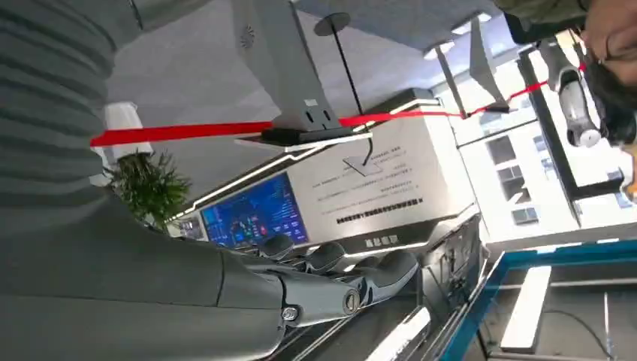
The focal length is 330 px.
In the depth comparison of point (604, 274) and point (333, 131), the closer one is point (333, 131).
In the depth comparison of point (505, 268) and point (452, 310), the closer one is point (452, 310).
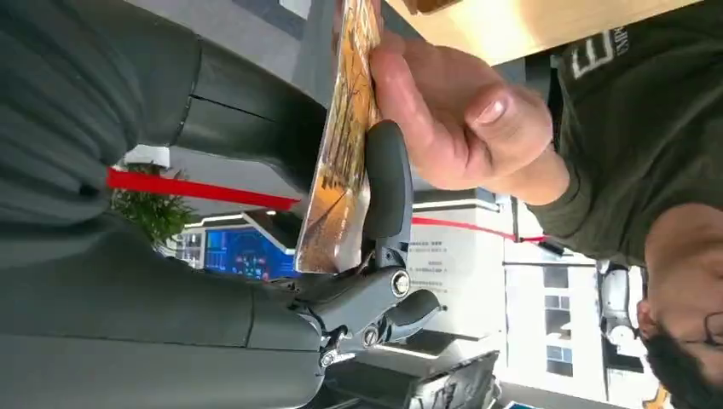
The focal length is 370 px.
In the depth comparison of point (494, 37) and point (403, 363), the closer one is point (494, 37).
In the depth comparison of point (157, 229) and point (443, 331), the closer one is point (157, 229).
